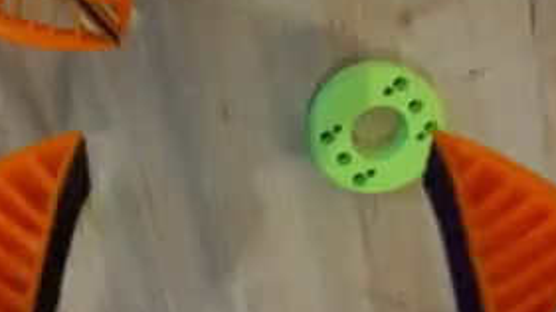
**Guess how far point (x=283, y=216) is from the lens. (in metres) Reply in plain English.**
It's roughly 0.510 m from the lens.

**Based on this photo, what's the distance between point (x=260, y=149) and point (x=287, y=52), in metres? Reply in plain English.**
Around 0.068 m, point to point.

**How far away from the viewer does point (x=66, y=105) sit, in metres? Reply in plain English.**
0.458 m.

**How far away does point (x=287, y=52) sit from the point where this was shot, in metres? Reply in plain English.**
About 0.470 m from the camera.

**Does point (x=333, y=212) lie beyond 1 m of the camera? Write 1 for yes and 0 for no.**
0

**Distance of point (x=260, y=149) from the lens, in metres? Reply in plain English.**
Depth: 0.490 m.

